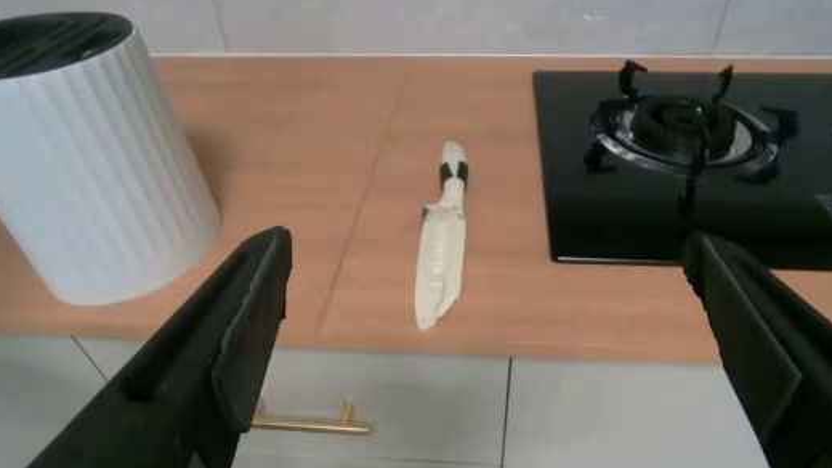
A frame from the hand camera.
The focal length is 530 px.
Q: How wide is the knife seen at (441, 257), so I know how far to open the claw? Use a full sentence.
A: The width of the knife seen at (441, 257) is 4 centimeters.
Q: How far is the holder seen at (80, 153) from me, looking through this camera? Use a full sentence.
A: Looking through the camera, the holder seen at (80, 153) is about 37 centimeters away.
